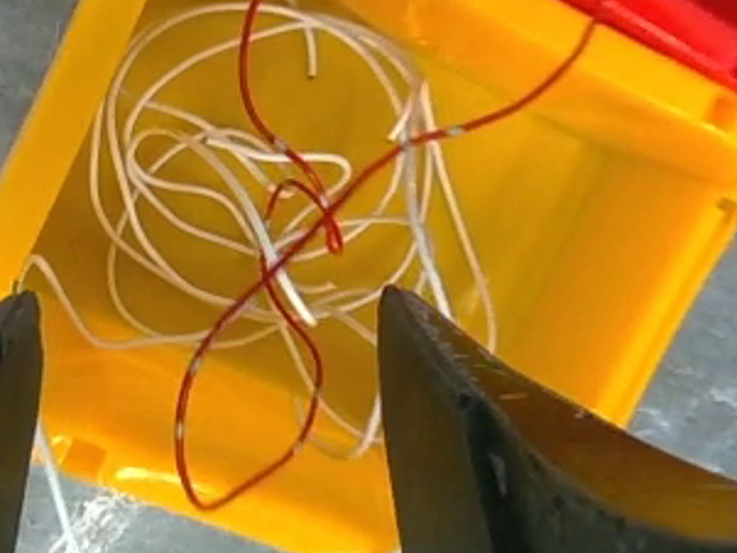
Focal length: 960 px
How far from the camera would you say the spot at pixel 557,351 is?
Depth: 26.8 cm.
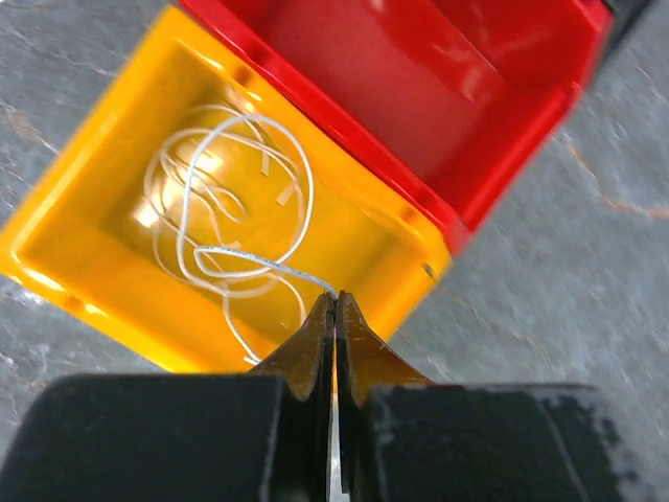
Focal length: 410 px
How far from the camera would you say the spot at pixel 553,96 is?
Depth: 21.9 cm.
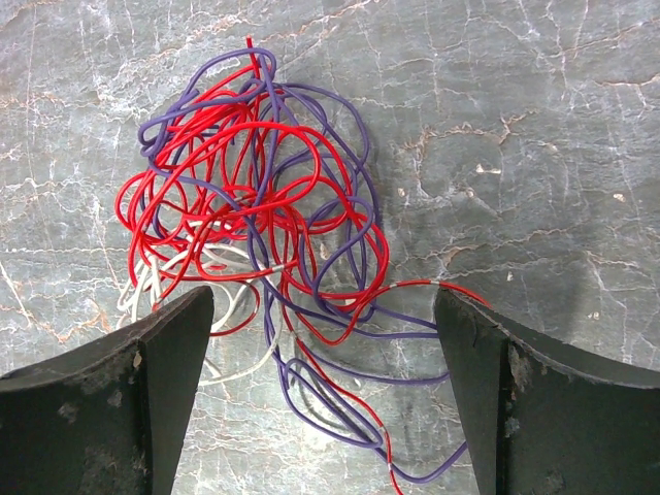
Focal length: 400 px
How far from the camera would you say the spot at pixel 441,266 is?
Depth: 16.0 cm.
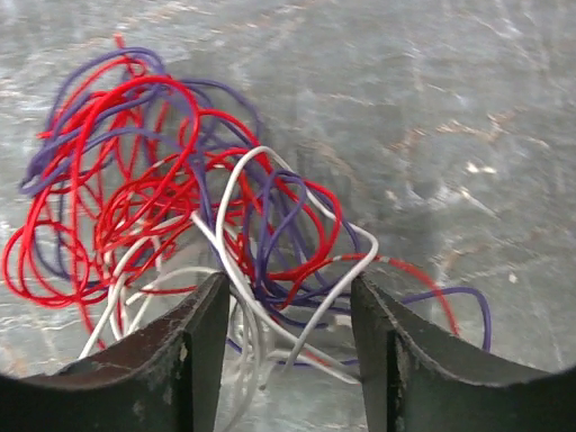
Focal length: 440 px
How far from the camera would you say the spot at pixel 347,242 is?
Depth: 17.0 cm.
